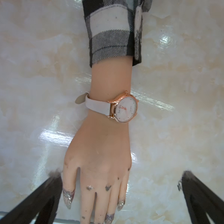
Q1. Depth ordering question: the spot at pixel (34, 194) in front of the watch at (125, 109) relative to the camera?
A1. yes

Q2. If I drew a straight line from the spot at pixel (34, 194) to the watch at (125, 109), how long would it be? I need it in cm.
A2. Around 8.9cm.

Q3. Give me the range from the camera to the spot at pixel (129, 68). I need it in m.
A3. The depth is 0.127m.

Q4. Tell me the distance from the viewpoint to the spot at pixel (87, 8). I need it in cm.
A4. Its depth is about 11.8cm.

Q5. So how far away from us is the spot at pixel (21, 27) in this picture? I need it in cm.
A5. Maybe 15.0cm.

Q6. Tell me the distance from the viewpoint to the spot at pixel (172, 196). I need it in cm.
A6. About 21.0cm.

